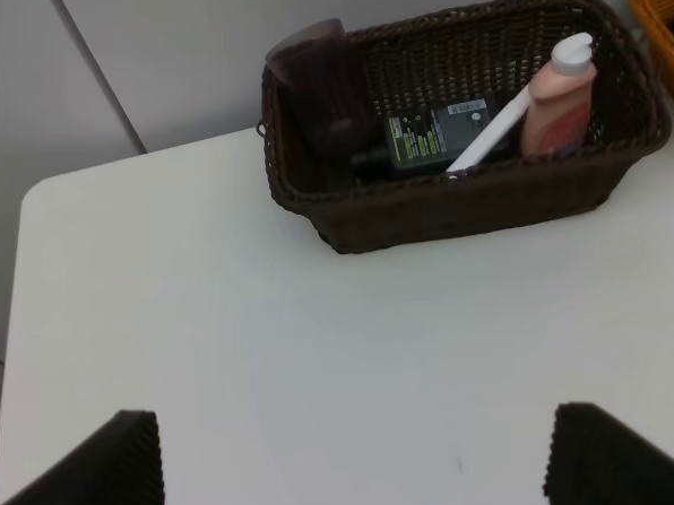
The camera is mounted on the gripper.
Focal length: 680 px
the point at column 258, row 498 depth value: 486 millimeters
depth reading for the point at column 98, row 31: 602 millimeters
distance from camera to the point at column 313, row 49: 549 millimeters
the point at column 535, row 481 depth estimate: 465 millimeters
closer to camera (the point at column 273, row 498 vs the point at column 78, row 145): the point at column 273, row 498
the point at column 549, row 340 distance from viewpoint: 520 millimeters
